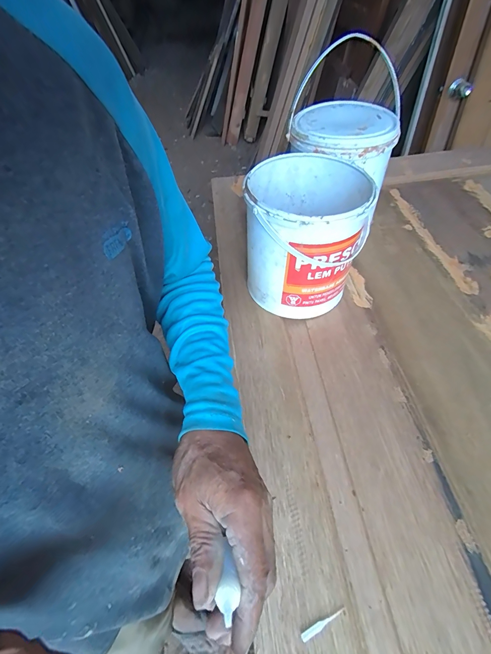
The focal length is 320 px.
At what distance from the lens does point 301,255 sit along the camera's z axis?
0.423 meters

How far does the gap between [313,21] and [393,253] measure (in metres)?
1.923

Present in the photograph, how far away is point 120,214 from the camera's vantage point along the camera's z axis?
0.234 metres

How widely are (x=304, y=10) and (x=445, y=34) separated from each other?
95.4 cm

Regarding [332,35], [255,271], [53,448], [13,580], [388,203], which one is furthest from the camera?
[332,35]

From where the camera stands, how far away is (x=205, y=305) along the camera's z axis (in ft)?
1.188

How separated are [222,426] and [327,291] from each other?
0.301 meters

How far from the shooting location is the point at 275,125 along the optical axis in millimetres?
2344

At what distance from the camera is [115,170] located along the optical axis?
22.3 centimetres

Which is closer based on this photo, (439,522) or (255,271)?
(439,522)

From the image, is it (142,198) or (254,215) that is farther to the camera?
(254,215)

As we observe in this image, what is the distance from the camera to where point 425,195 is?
74.9 cm

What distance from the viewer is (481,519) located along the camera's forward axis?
0.350 m

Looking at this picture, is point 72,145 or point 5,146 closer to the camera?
point 5,146

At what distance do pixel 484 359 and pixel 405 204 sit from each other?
0.414 meters

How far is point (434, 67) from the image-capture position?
1316 millimetres

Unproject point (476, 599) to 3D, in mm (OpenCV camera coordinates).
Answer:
(227, 268, 310)

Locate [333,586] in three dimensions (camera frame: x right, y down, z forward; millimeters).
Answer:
(89, 261, 318)

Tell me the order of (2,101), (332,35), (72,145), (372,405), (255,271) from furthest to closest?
(332,35)
(255,271)
(372,405)
(72,145)
(2,101)

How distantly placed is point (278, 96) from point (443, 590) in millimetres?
2767

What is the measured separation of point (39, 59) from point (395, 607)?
51.2 centimetres

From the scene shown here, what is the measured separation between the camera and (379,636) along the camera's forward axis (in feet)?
0.993

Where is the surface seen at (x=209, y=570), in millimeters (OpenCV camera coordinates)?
(-24, 162, 211)
